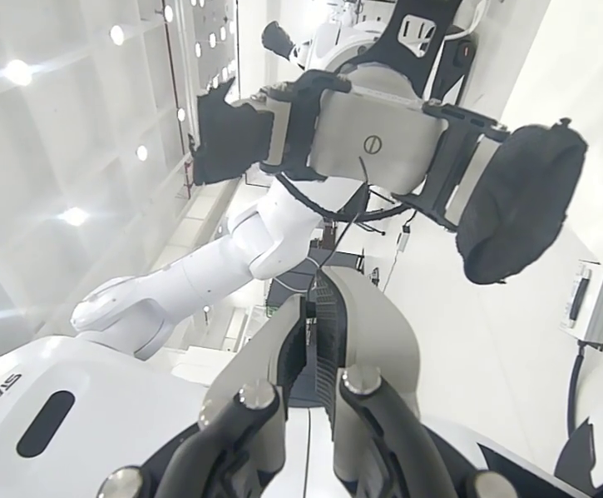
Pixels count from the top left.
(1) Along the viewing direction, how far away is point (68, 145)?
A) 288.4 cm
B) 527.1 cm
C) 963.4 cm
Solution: B)
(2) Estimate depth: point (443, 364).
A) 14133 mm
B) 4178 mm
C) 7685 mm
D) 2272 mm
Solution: D)
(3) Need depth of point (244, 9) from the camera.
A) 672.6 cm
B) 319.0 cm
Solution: A)
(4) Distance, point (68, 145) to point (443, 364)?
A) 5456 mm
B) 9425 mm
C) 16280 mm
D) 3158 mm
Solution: A)
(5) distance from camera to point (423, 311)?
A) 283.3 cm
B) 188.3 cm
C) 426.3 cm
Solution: A)
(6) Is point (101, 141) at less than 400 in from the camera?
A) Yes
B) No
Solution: A)
